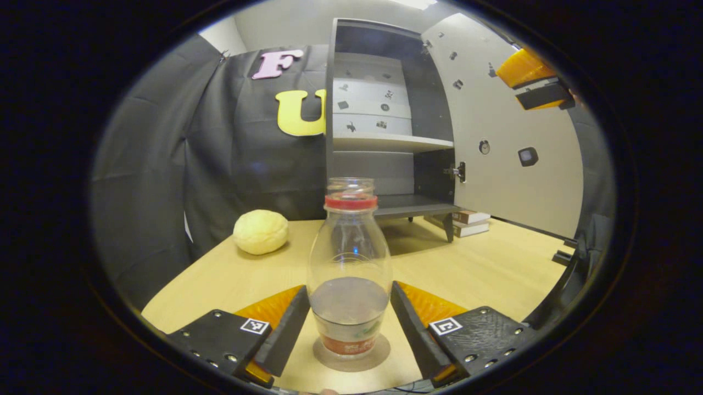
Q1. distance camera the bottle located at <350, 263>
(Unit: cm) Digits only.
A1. 10.8

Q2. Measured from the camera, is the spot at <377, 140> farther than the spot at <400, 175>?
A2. no

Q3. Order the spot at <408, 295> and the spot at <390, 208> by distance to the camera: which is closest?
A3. spot at <408, 295>

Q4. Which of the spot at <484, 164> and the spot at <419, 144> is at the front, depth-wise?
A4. spot at <484, 164>

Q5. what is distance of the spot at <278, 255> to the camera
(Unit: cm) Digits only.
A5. 46.0

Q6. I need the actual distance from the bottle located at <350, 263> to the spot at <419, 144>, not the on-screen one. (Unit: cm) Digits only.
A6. 46.9

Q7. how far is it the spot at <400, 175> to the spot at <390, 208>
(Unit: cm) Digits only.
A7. 29.9

